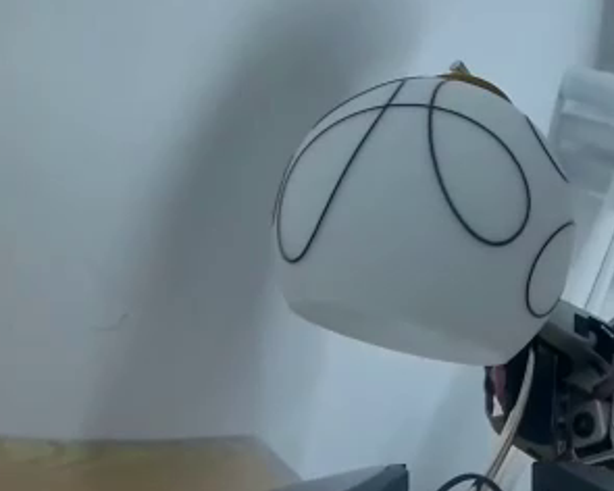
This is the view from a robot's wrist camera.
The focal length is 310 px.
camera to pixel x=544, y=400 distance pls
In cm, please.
15.5
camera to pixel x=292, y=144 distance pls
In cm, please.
33.1
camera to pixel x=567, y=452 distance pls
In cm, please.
12.8
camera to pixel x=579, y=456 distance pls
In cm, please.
12.0
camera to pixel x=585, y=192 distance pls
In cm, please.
106.2
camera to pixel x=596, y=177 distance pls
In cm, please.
102.6
